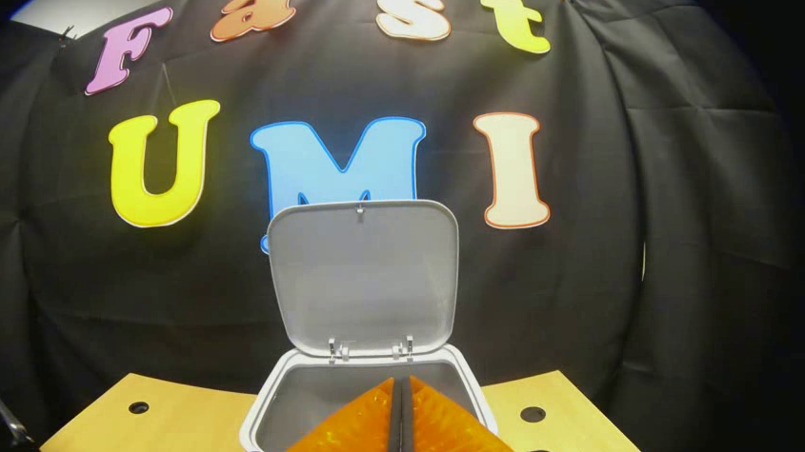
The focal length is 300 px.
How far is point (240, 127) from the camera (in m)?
0.488
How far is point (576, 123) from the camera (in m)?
0.586
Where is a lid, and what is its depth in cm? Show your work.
Position in the image: (365, 253)
Edge pixels: (272, 278), (456, 278)
Apparent span = 456 - 272 = 184 px
Real span ≈ 20.2 cm
Depth = focal length * real span / apparent span = 300 * 20.2 / 184 = 32.9 cm
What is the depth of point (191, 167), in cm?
47.6
